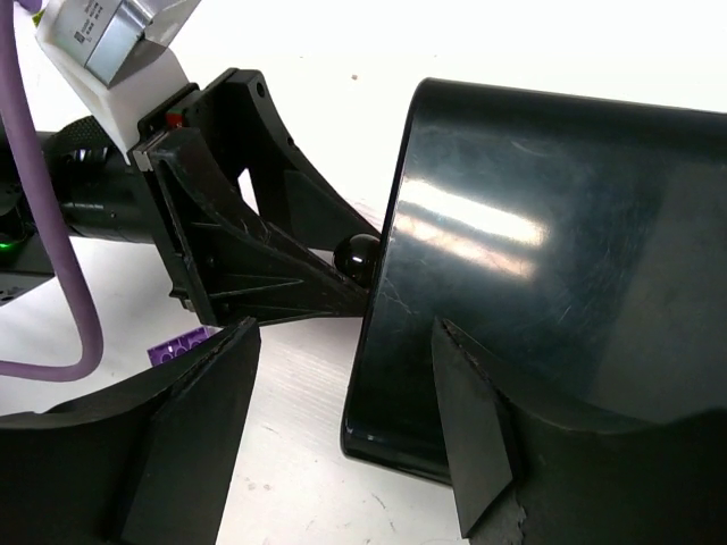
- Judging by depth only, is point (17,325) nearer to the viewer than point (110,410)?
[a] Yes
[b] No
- b
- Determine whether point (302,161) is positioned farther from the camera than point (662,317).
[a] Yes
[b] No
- a
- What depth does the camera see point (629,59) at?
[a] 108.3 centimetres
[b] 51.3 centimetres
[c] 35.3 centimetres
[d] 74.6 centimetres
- c
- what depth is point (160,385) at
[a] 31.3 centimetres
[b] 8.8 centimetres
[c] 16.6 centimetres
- b
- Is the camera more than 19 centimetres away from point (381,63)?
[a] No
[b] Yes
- b
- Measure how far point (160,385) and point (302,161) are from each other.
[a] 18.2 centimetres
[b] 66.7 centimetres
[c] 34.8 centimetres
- a
